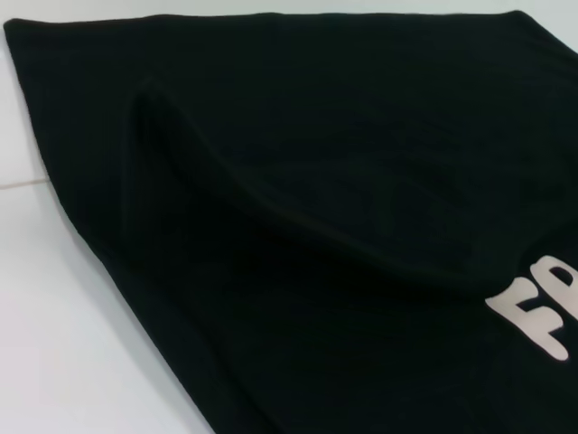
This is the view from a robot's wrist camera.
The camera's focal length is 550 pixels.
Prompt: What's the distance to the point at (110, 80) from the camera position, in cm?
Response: 36cm

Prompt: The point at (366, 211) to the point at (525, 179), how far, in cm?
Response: 12cm

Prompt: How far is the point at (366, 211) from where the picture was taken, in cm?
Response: 31cm

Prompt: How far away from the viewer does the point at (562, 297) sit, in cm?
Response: 28cm

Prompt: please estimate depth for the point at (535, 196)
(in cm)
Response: 35cm

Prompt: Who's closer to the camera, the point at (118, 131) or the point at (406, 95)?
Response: the point at (118, 131)

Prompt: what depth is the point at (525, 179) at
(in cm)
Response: 36cm

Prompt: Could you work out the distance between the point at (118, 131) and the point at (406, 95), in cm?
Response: 22cm

